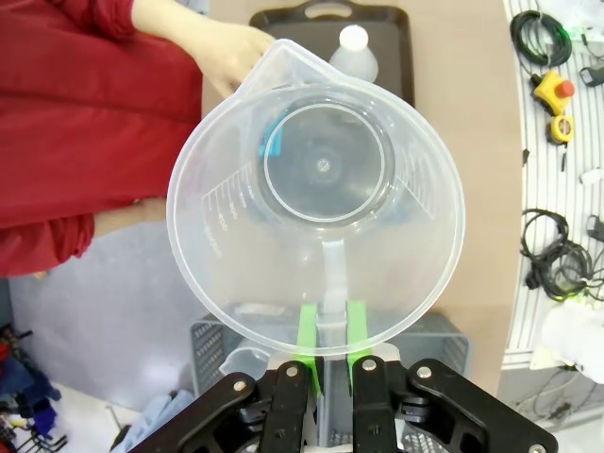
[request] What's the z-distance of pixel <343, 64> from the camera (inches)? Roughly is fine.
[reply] It's roughly 19 in from the lens.
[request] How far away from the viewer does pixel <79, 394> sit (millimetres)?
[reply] It's about 1961 mm away.
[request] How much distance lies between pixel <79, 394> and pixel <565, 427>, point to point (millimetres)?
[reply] approx 3376 mm
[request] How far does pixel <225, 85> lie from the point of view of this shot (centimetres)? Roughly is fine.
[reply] I'd estimate 38 cm.
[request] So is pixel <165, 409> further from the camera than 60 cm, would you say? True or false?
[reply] True.
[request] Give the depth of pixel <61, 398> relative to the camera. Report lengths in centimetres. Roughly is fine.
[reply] Somewhere near 201 cm.
